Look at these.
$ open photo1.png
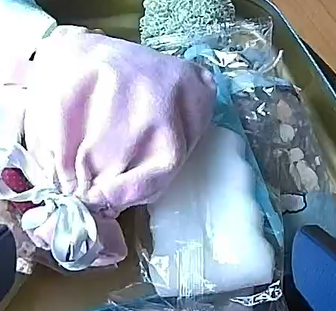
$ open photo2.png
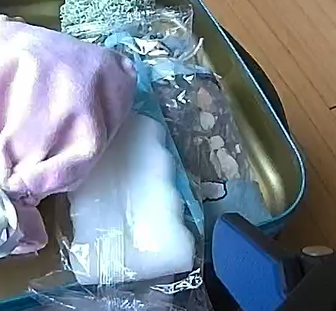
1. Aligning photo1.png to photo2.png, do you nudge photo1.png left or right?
left
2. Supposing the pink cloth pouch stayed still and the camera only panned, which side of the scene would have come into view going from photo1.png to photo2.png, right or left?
right
